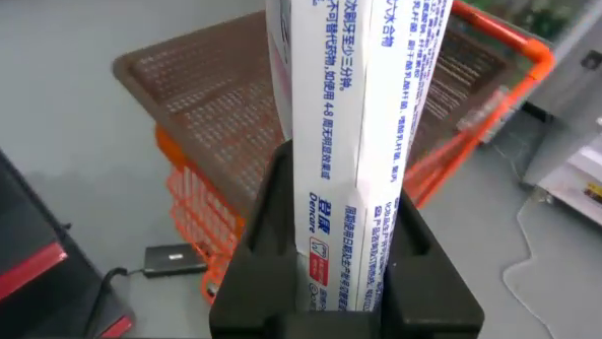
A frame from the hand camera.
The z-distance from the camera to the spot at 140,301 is 101 cm.
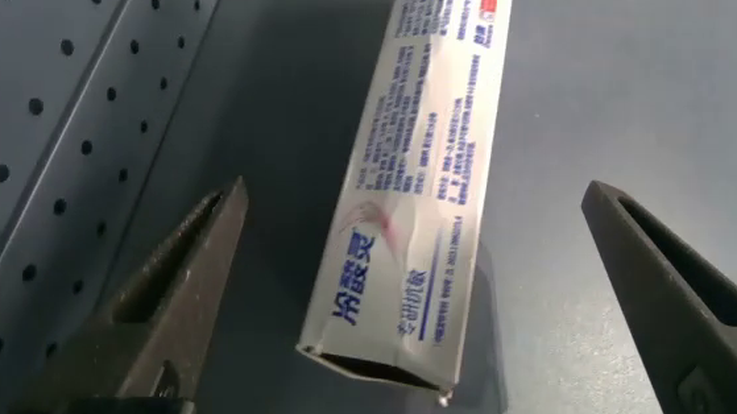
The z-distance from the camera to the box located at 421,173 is 12 cm.
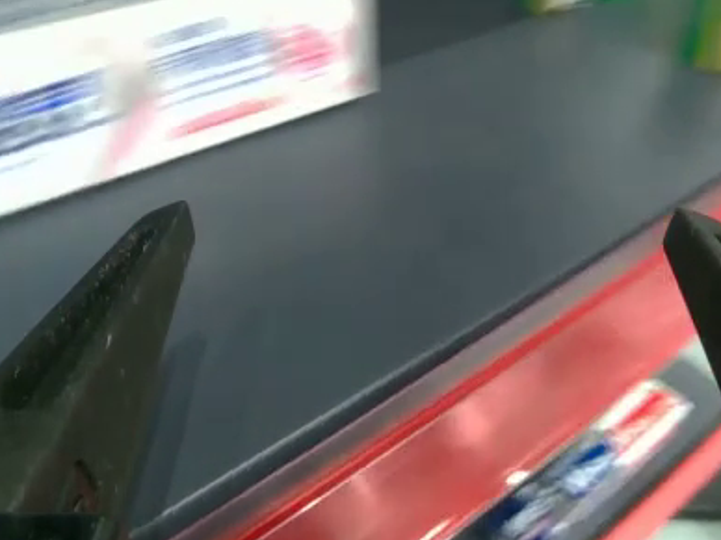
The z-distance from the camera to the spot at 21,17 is 22 cm.
